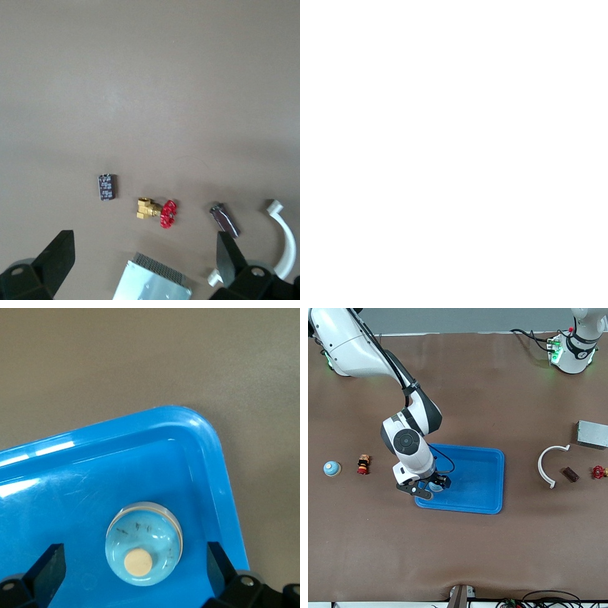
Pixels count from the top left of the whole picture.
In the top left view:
Q1. Say the depth of the brown chip at x=224, y=218. (Unit: cm)
A1. 42.4

Q2. What distance separates the white curved pipe at x=291, y=246 from the camera in cm?
A2. 40.4

Q3. How far is the small black capacitor at x=106, y=187 located from the red-handled brass valve at x=157, y=210 in cm?
A3. 10.7

Q4. In three-dimensional space, how far apart are the brown chip at x=224, y=218 and the white curved pipe at x=291, y=246 in cm?
A4. 12.3

Q5. Checking: how far is the small black capacitor at x=106, y=187 from my camera right now in cm?
A5. 46.5

Q6. Compute the depth of the spot at pixel x=145, y=166 in camera coordinates. (Unit: cm)
A6. 46.9

Q7. From the camera's point of view, is the spot at pixel x=50, y=204 or the red-handled brass valve at x=157, y=210 farther away?
A7. spot at pixel x=50, y=204

Q8. Less than 110 centimetres from the camera: is that where the silver metal box at x=152, y=284 is? Write 1 for yes and 0 for no.
A8. 1

